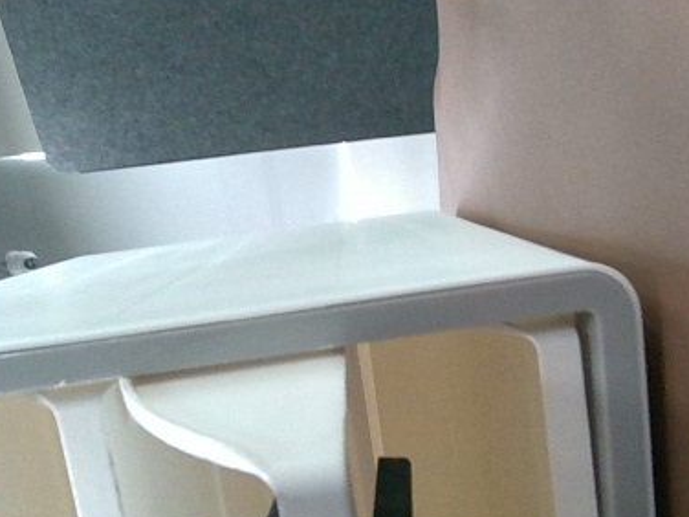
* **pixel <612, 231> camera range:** 0.22 m
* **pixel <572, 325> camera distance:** 0.19 m
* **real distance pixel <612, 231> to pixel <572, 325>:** 0.04 m
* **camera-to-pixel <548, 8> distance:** 0.26 m
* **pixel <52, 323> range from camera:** 0.21 m
